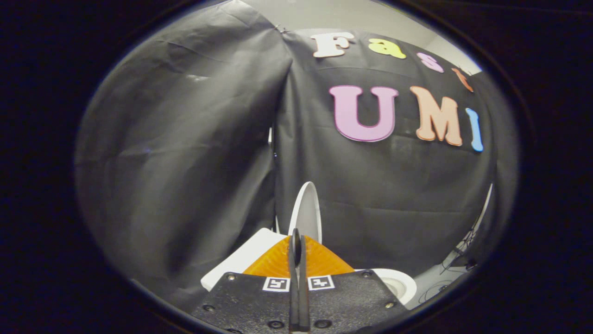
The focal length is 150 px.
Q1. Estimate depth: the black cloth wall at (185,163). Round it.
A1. around 27 cm

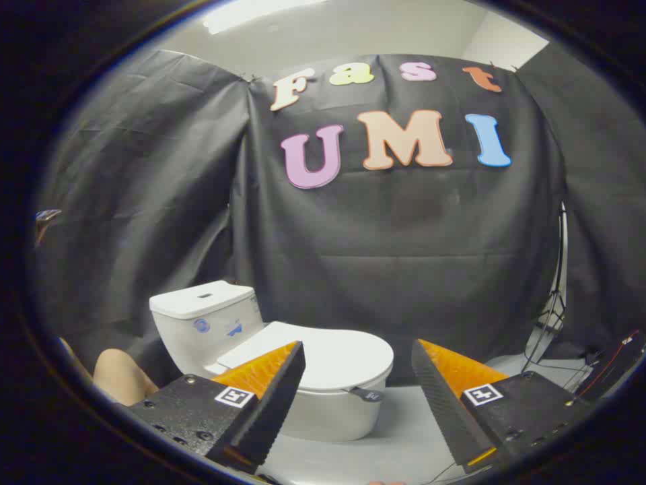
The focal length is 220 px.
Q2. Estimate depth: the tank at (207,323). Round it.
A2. around 43 cm

